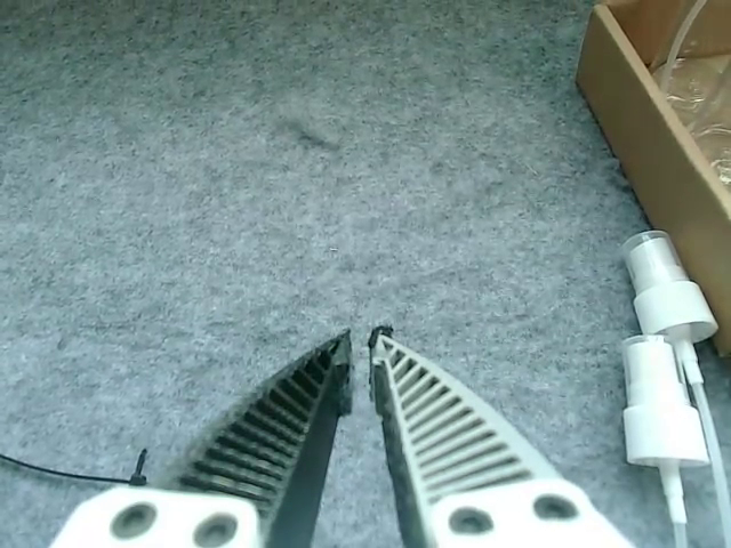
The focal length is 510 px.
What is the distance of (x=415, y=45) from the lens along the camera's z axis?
0.282 m

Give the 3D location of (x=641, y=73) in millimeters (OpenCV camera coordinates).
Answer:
(108, -78, 202)

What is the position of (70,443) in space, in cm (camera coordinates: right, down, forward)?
(-11.2, 6.4, 19.5)

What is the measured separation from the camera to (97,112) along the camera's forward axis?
0.279 m

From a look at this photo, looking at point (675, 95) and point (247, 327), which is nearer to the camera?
point (247, 327)

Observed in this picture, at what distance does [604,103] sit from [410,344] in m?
0.140

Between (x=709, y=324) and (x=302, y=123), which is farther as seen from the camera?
(x=302, y=123)

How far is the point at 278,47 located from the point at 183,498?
26.8 cm

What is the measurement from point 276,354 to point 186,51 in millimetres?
195

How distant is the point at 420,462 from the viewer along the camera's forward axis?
9.0 centimetres

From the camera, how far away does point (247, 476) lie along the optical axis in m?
0.088

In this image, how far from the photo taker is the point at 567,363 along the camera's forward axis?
19.2cm

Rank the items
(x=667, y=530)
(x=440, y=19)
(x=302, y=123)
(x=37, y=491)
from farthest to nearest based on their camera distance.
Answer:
(x=440, y=19), (x=302, y=123), (x=37, y=491), (x=667, y=530)

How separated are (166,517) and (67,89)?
29.2cm

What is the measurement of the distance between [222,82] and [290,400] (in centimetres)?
22.5

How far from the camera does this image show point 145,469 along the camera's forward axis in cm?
18.8

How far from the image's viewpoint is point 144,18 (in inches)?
12.35

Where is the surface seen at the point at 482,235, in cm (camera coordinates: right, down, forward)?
(5.0, -1.6, 22.1)

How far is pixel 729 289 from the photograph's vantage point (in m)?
0.178

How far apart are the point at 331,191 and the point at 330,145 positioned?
0.028 metres

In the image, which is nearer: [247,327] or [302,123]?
[247,327]

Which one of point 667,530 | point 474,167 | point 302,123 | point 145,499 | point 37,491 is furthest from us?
point 302,123

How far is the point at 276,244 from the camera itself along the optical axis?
0.229 meters
